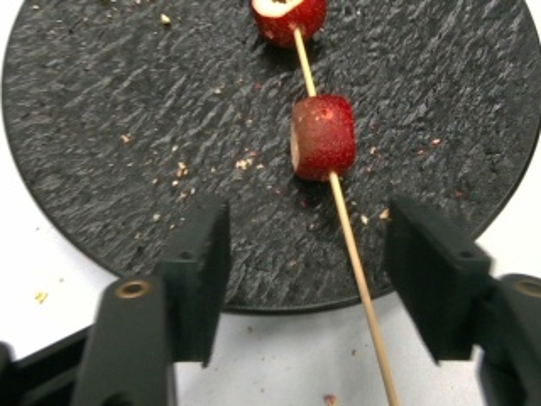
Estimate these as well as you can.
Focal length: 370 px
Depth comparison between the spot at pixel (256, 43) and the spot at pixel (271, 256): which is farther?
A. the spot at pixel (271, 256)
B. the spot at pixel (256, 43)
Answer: B
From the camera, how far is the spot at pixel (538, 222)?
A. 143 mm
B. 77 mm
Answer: A
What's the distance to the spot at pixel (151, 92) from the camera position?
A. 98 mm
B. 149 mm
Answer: B
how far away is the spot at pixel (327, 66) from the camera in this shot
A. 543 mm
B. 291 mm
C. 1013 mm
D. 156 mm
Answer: D
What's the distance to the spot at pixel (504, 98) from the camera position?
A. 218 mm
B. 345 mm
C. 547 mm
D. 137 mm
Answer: D
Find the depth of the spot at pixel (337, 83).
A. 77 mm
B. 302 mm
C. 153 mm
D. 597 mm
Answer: C
